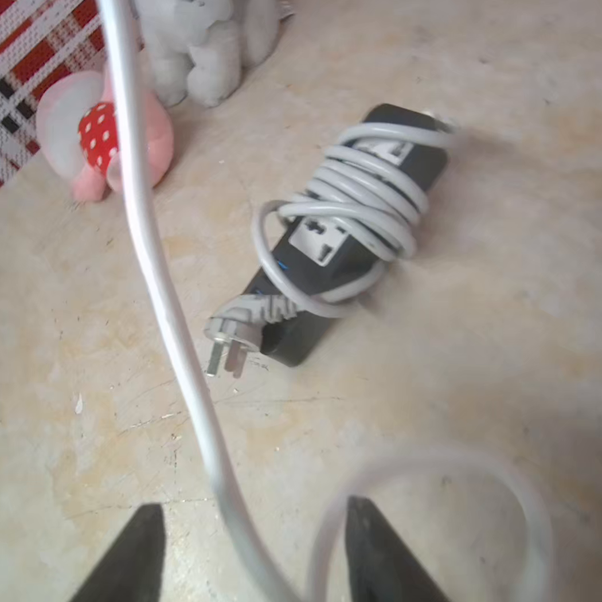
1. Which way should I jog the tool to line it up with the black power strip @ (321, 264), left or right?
Right
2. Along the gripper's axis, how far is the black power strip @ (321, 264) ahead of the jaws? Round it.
6 in
